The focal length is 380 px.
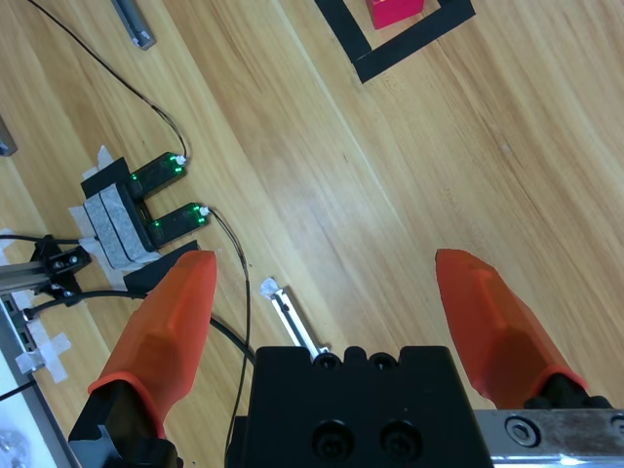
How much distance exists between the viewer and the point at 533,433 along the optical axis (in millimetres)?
74

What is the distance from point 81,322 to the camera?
391 mm

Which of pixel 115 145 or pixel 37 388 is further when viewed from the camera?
pixel 37 388

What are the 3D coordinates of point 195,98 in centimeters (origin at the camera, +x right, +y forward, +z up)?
(-10.7, 35.1, 13.2)

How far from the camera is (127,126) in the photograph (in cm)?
36.6

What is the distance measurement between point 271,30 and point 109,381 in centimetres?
33.1

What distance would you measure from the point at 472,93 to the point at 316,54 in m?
0.134

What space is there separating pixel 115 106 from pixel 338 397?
0.388 metres

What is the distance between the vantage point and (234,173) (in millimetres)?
348

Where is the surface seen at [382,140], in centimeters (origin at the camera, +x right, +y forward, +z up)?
(6.0, 32.1, 8.5)

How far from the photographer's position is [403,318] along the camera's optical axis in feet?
1.074

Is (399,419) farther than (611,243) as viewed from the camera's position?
No

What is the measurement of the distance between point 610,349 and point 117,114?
1.566 feet

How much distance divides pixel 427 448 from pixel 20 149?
477 millimetres

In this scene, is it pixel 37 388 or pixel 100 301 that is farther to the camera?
pixel 37 388

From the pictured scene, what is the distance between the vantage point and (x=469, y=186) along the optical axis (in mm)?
310

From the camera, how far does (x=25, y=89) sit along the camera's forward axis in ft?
1.264

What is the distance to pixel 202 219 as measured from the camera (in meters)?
0.345

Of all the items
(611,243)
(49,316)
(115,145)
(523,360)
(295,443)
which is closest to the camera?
(295,443)

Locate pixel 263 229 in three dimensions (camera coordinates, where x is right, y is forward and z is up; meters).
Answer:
(-0.043, 0.346, 0.011)

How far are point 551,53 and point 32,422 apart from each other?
0.617m

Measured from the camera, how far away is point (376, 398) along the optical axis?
2.82 inches

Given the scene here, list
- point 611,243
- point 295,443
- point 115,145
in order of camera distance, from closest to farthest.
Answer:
point 295,443, point 611,243, point 115,145
